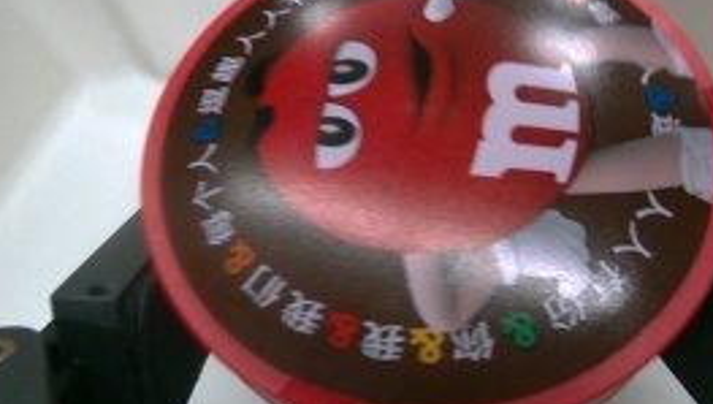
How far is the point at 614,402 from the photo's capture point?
0.389 ft

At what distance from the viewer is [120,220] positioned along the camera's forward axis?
154mm

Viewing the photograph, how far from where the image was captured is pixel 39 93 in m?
0.16

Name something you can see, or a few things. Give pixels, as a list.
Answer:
- tub [443,191]

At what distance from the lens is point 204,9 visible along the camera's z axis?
0.15 metres

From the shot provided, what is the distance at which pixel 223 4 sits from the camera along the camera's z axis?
0.14 meters

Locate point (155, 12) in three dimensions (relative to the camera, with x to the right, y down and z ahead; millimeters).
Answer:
(-51, -49, 154)

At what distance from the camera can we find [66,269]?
0.15 meters

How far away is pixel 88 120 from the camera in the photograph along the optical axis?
0.17 m

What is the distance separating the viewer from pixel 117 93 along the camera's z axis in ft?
0.57

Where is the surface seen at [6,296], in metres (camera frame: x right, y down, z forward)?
(-0.085, 0.023, 0.148)
